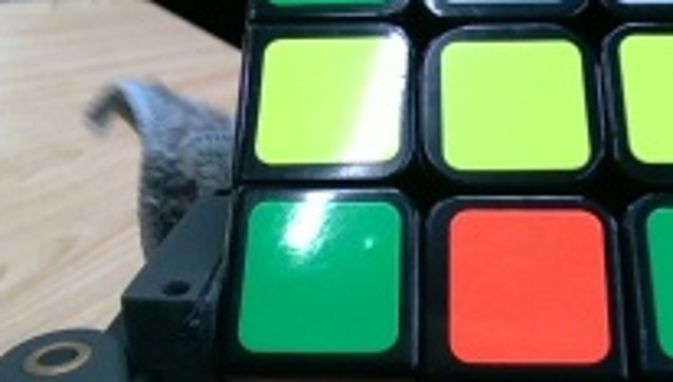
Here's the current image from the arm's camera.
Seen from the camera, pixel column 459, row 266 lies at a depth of 7.6 cm.
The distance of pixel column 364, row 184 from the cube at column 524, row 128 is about 1.9 cm.
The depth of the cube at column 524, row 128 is 7.9 cm.
